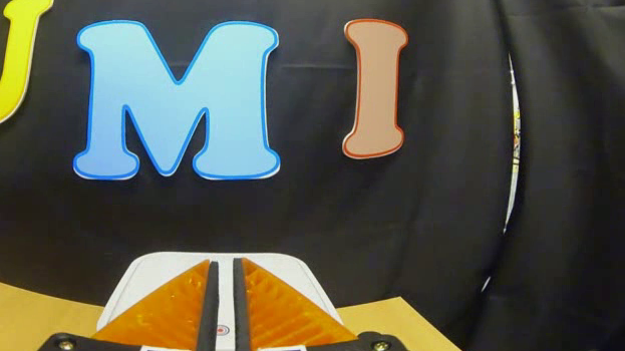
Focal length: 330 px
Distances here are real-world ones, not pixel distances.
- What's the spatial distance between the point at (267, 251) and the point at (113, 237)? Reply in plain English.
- About 0.28 m, straight-line.
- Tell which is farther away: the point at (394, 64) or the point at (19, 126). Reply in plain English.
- Probably the point at (394, 64).
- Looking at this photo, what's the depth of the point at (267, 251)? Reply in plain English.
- It's about 0.58 m away.
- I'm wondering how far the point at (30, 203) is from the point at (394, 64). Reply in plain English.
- 0.75 m or so.
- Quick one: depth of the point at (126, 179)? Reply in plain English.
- Around 0.45 m.
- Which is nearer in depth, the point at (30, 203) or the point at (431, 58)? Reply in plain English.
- The closer one is the point at (30, 203).
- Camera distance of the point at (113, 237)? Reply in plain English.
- The point at (113, 237) sits about 0.48 m away.
